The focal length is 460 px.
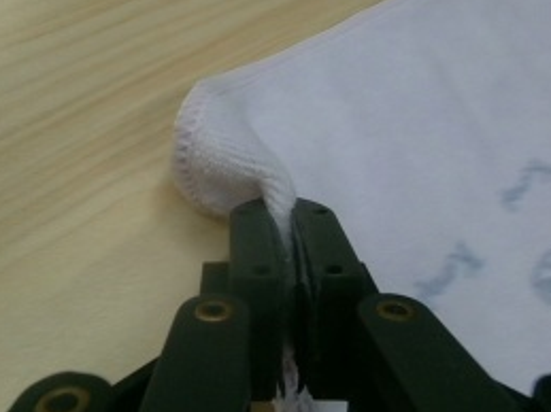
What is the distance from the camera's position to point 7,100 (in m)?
0.12

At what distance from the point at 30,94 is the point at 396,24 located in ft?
0.45

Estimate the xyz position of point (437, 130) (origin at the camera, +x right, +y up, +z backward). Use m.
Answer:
(0.056, 0.026, -0.168)

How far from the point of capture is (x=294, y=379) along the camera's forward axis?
87mm

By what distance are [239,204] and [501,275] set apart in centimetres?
8.4

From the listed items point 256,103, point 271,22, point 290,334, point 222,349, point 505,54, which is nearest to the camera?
point 222,349

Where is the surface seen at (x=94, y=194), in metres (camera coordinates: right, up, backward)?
(-0.045, 0.003, -0.111)

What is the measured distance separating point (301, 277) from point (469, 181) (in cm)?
9.6

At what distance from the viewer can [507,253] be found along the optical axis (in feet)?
0.47

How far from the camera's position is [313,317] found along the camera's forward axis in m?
0.08

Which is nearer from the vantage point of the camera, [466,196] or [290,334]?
[290,334]

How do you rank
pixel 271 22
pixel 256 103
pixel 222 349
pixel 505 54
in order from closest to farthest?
pixel 222 349
pixel 256 103
pixel 271 22
pixel 505 54

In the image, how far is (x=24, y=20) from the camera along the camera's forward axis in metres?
0.13

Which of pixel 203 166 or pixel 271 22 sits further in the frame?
pixel 271 22

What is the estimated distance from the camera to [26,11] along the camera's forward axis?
13.0 cm

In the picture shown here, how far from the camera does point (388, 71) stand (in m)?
0.17

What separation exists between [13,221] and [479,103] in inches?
6.45

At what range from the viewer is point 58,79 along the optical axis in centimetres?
12.3

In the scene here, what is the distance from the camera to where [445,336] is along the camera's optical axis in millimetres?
66

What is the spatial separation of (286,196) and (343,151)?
0.158ft

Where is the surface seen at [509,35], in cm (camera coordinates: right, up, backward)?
(10.0, 7.3, -20.7)

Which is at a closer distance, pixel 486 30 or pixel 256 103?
pixel 256 103

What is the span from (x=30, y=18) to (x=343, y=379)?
0.13 m
